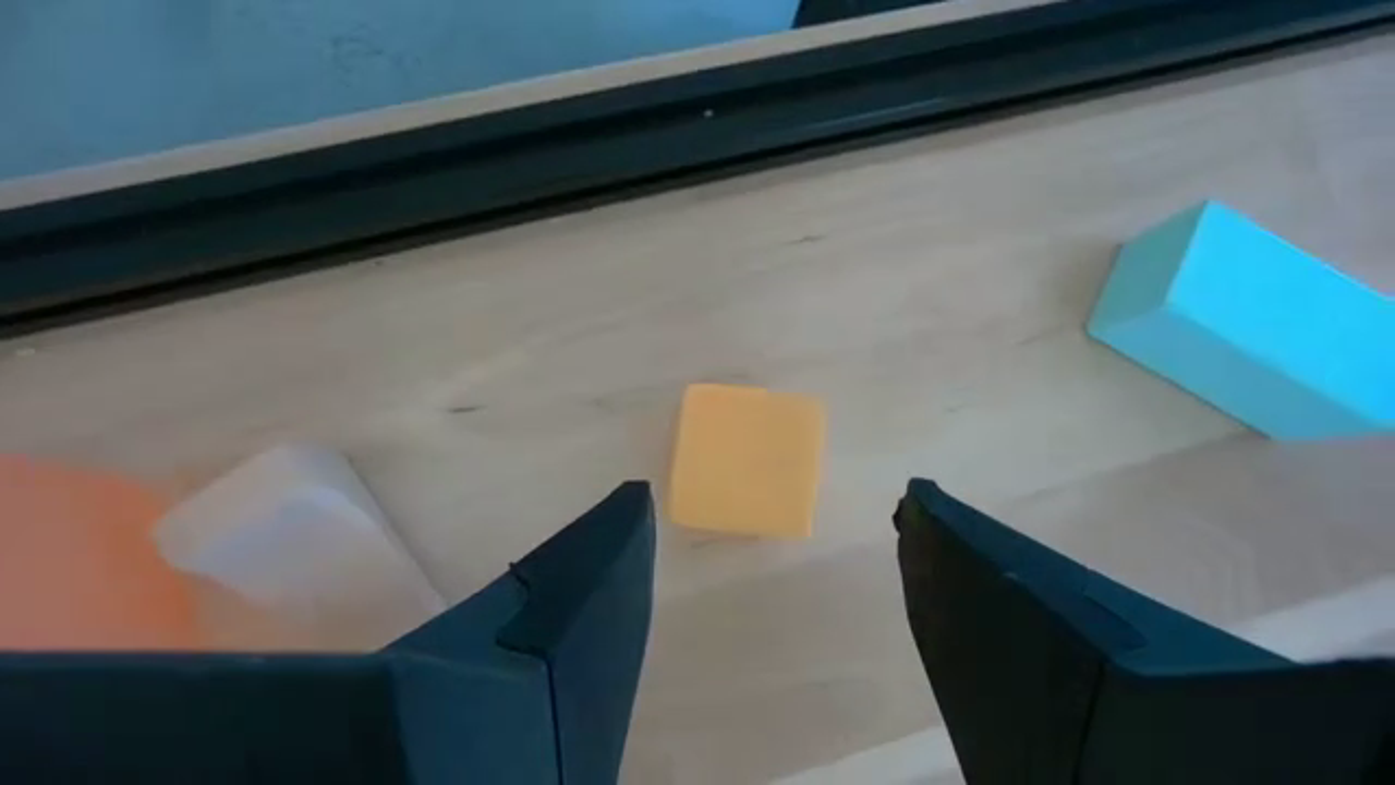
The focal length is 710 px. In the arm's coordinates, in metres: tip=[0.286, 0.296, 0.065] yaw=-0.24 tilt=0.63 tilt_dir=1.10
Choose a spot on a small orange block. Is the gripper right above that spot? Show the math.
Small orange block: at (744, 456)
Where the gripper would land: (722, 539)
Error right in the picture ≈ 0.004 m
Error up in the picture ≈ 0.017 m
Picture right, in the arm's axes = (cos(yaw), sin(yaw)) = (cos(-0.24), sin(-0.24)) = (0.971, -0.238)
Picture up, in the arm's axes = (-sin(yaw), cos(yaw)) = (0.238, 0.971)
Move = error right * picture right + error up * picture up = 0.004 * (0.971, -0.238) + 0.017 * (0.238, 0.971) = (0.008, 0.016) m
Target = tip + move = (0.286, 0.296) + (0.008, 0.016) = (0.294, 0.312) m
Length of the move = sqrt(0.008^2 + 0.016^2) = 0.018 m
Lined up (within 0.02 m)? 0.018 < 0.02, so yes
